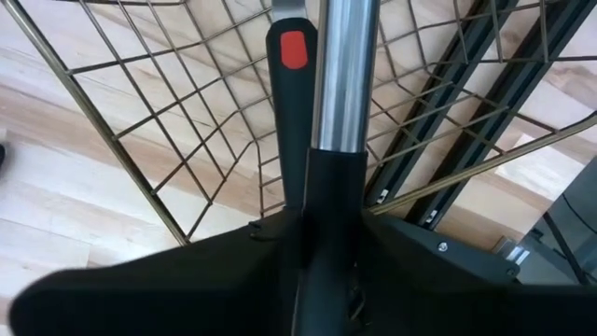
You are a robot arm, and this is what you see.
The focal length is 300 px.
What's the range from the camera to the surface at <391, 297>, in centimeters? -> 7.0 centimetres
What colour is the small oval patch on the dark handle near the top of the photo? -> Red
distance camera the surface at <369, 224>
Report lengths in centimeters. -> 8.9 centimetres
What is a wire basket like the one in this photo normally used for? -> Holding or storing items
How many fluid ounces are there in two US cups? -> There are 16 US fluid ounces in two US cups.
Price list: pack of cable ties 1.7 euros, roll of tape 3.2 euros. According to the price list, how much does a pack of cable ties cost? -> A pack of cable ties costs 1.7 euros.
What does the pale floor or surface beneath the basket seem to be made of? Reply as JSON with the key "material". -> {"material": "wood"}
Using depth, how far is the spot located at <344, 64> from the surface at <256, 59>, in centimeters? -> 17.3 centimetres
